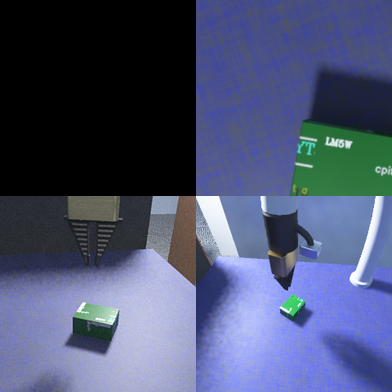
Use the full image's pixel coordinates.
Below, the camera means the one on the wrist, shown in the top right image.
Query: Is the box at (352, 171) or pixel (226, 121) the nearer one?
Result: box at (352, 171)
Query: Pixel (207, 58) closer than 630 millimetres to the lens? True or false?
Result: true
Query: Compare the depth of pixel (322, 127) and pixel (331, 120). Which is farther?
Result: pixel (331, 120)
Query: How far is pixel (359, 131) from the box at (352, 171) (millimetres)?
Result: 27
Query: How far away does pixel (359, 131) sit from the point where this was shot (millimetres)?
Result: 220
